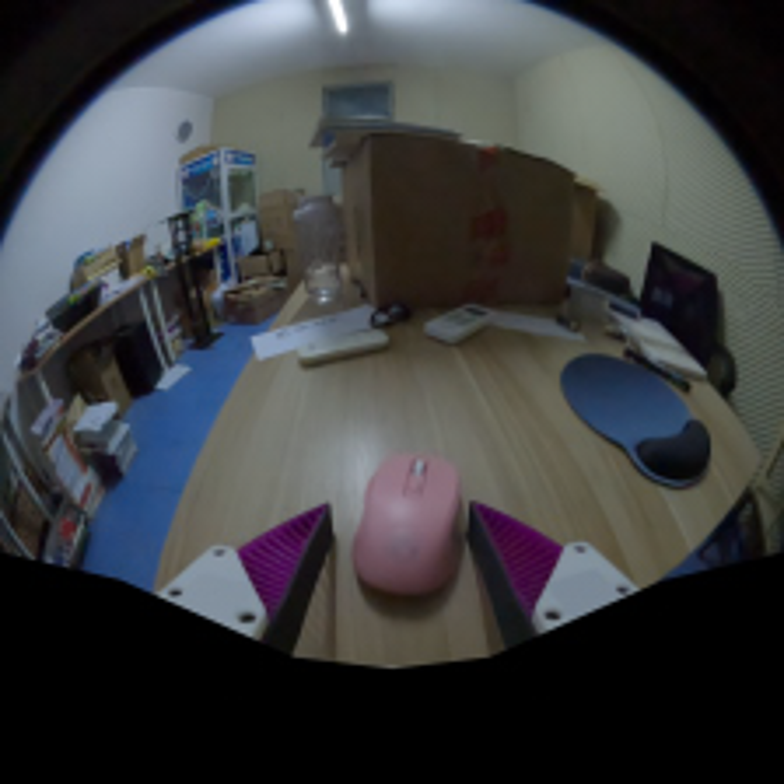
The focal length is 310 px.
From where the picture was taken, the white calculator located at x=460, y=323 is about forty-three centimetres away.
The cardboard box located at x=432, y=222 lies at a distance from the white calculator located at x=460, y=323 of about eighteen centimetres.
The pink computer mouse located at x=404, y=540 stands four centimetres high.
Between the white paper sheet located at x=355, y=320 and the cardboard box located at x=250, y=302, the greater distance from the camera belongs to the cardboard box.
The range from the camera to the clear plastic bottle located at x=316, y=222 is forty-eight centimetres.
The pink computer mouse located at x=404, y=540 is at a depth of fifteen centimetres.
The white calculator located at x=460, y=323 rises two centimetres from the table.
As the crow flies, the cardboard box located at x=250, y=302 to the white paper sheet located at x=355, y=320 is two hundred twenty-nine centimetres.
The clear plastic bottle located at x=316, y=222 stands twenty centimetres high.
